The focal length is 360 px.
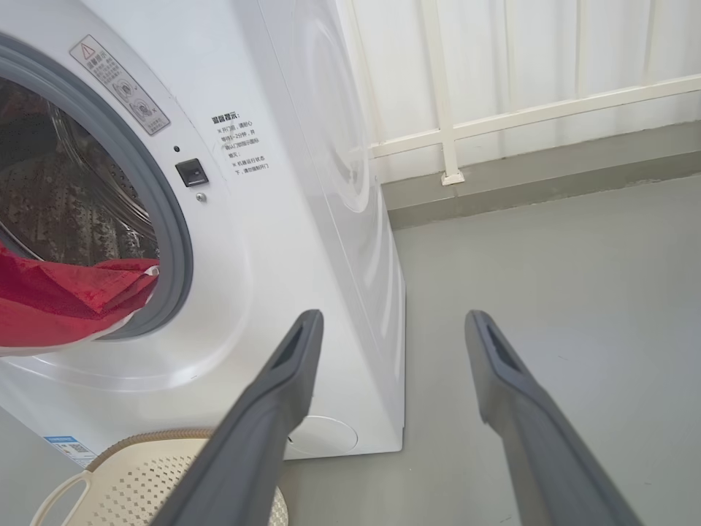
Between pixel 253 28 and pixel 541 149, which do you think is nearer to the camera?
pixel 253 28

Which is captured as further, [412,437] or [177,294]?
[412,437]

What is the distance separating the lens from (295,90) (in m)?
0.298

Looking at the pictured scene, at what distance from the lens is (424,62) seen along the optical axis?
884mm

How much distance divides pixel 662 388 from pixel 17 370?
0.842 metres

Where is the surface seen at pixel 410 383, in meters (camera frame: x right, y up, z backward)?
(0.099, -0.200, -0.585)

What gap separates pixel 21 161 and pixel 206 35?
45.8cm

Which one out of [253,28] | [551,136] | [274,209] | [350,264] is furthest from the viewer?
[551,136]

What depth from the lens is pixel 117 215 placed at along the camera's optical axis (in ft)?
2.014

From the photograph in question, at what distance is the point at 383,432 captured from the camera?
1.467 feet

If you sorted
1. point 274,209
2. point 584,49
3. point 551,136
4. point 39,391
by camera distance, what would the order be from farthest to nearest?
point 551,136
point 584,49
point 39,391
point 274,209

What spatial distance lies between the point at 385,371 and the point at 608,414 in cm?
30.0

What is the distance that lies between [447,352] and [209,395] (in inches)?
15.01

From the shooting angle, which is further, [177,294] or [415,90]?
[415,90]

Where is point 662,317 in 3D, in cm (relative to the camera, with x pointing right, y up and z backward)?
(50.3, -8.8, -52.5)

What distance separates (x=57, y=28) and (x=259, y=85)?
0.153 m

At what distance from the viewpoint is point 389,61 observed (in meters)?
0.897

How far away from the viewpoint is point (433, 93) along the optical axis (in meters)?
0.921

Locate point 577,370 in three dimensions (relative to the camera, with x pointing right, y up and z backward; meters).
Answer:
(0.341, -0.161, -0.504)

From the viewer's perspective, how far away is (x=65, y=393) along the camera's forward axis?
1.602 ft

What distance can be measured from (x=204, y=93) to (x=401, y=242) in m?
0.780

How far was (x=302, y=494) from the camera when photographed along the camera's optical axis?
489 mm

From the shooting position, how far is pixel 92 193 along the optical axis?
2.040ft
